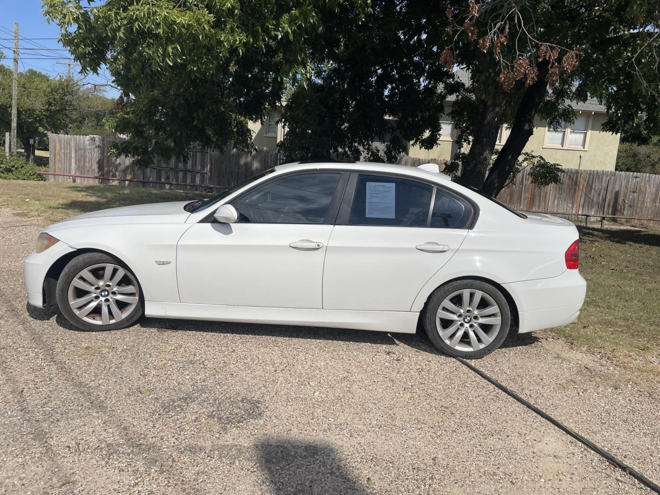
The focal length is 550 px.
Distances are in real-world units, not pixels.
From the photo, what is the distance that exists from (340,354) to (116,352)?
1.92m

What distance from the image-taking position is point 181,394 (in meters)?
4.02

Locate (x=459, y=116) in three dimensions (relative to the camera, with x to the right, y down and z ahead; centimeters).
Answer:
(335, -337, 1420)

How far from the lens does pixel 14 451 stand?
3176 millimetres

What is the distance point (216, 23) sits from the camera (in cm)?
726

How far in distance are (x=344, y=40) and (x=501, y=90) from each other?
3.19 m

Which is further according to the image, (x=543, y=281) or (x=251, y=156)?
(x=251, y=156)

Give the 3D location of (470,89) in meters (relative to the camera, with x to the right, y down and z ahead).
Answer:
(3.37, -3.77, 13.16)

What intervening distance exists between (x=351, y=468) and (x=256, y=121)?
10.4 m

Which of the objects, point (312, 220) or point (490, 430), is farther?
point (312, 220)

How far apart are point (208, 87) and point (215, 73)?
96 cm

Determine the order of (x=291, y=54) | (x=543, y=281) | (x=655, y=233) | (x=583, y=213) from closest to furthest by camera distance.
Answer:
(x=543, y=281), (x=291, y=54), (x=655, y=233), (x=583, y=213)

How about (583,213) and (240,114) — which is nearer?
(240,114)

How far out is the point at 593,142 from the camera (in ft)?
82.9

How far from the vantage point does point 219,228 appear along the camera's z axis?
15.9 feet

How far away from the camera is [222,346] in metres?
4.94

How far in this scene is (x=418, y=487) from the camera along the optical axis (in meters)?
3.10

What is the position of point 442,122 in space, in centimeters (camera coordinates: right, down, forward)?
(483, -538, 2364)

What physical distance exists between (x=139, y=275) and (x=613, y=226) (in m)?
17.7

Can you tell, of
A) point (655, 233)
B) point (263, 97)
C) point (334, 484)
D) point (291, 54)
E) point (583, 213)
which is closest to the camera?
point (334, 484)

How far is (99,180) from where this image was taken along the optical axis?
22.8 metres

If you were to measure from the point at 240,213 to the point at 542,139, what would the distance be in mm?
23659

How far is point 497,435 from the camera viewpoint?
3.71 meters
